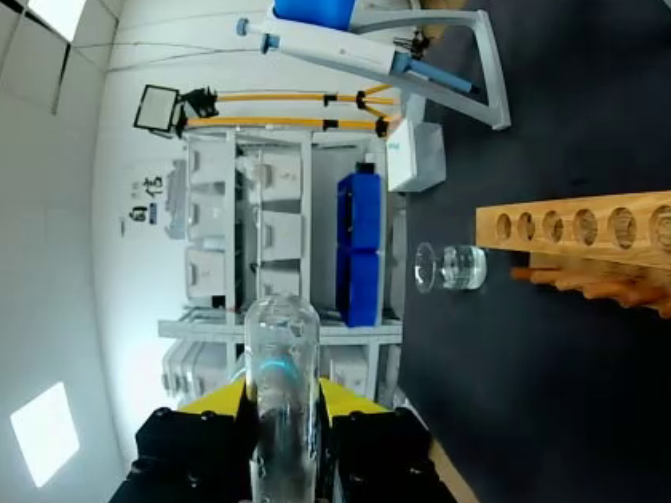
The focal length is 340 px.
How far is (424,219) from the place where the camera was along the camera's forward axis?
637mm

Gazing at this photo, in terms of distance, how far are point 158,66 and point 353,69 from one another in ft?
8.75

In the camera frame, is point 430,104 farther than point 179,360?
No

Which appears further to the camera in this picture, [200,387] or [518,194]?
[200,387]

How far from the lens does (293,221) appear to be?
1.76 m

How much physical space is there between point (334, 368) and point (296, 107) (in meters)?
1.75

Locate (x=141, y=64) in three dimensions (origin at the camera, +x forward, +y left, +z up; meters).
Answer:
(2.131, 1.533, 1.579)

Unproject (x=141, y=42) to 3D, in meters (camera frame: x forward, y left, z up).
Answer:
(2.120, 1.575, 1.832)

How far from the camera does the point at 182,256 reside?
2276 millimetres

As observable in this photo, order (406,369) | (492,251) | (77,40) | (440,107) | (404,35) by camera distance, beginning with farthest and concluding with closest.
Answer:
1. (404,35)
2. (77,40)
3. (406,369)
4. (440,107)
5. (492,251)

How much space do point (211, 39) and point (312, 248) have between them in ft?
6.16

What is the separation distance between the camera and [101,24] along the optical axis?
1.84m

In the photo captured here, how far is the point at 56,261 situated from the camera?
1733 millimetres

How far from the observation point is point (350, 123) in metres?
1.70

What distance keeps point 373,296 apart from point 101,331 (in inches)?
86.22

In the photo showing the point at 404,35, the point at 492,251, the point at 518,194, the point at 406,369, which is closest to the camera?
the point at 518,194

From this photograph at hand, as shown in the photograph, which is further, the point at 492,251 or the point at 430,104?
the point at 430,104

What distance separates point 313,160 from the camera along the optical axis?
2339 millimetres

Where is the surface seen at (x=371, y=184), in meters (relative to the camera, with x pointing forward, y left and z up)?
(1.787, -0.198, 0.359)

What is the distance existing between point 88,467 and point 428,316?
2.96m

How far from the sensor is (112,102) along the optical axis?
2.13 meters

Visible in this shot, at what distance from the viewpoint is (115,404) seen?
7.471 feet

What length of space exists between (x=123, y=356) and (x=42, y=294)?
93.3 cm
